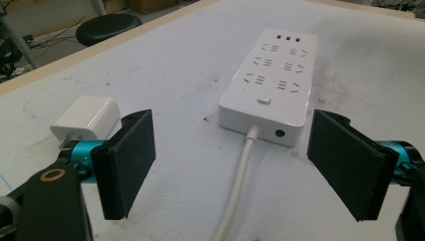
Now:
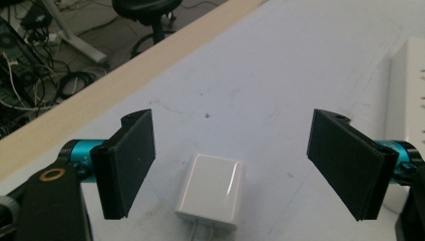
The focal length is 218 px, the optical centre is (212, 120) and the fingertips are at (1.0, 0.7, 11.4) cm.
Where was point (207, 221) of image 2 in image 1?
[75, 134]
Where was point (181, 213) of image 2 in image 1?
[55, 127]
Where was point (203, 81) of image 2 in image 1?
[113, 64]
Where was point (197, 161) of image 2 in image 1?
[79, 100]
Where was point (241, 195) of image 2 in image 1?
[105, 118]
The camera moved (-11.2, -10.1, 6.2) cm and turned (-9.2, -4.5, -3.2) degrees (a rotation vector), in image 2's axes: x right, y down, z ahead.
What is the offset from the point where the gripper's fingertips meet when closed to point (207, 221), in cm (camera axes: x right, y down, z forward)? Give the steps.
Same point in image 1: (75, 134)
Lens distortion: small
Without the rotation = (75, 134) rotated by (9.2, 4.5, 3.2) degrees = (98, 92)
Parallax in y = 92 - 221 = -129 px
Pixels from centre = 92 - 120 = -28 px
Depth = (focal length * move down - pixels from centre * move ahead) / parallax = (218 * (-10.1) - (-28) * 6.2) / (-129) = (-2201.8 - (-173.6)) / (-129) = -2028.2 / (-129) = 15.7 cm
Right of the camera = (x - centre x) * depth / focal length = (207 - 212) * 15.7 / 218 = -0.4 cm
Down from the camera = (y - centre y) * depth / focal length = (221 - 120) * 15.7 / 218 = 7.3 cm
Offset = (right, down, depth) - fingertips = (-0.4, 7.3, 15.7) - (1.0, 0.7, 11.4) = (-1.4, 6.6, 4.3) cm
Between the fingers? no
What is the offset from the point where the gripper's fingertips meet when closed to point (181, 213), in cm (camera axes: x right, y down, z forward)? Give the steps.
Same point in image 1: (55, 127)
Lens distortion: small
Without the rotation = (55, 127) rotated by (9.2, 4.5, 3.2) degrees = (79, 84)
Parallax in y = 84 - 213 = -129 px
Pixels from centre = 84 - 120 = -36 px
Depth = (focal length * move down - pixels from centre * move ahead) / parallax = (218 * (-10.1) - (-36) * 6.2) / (-129) = (-2201.8 - (-223.2)) / (-129) = -1978.6 / (-129) = 15.3 cm
Right of the camera = (x - centre x) * depth / focal length = (181 - 212) * 15.3 / 218 = -2.2 cm
Down from the camera = (y - centre y) * depth / focal length = (213 - 120) * 15.3 / 218 = 6.5 cm
Offset = (right, down, depth) - fingertips = (-2.2, 6.5, 15.3) - (1.0, 0.7, 11.4) = (-3.2, 5.8, 3.9) cm
Between the fingers? no
